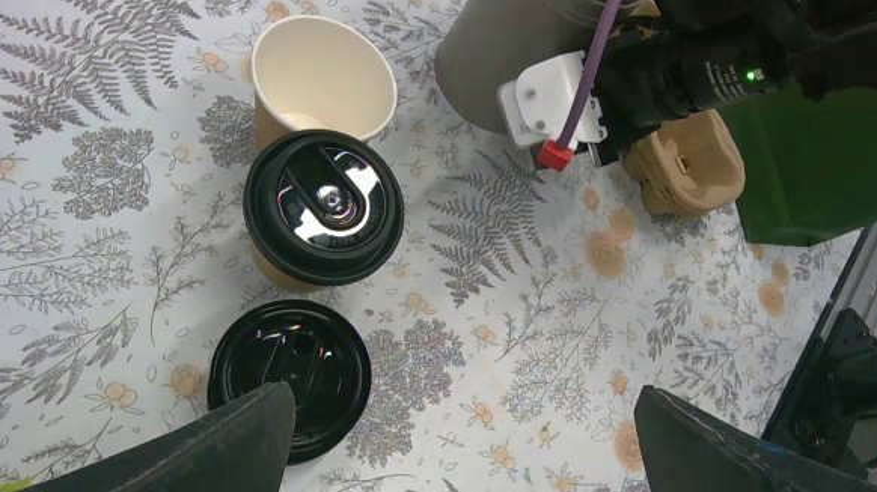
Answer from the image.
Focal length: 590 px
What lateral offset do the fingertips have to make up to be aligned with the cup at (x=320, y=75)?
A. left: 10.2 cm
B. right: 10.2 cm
A

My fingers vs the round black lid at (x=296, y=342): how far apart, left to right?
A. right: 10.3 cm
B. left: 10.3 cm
B

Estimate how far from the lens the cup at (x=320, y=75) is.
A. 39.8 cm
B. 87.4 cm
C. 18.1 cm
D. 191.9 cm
A

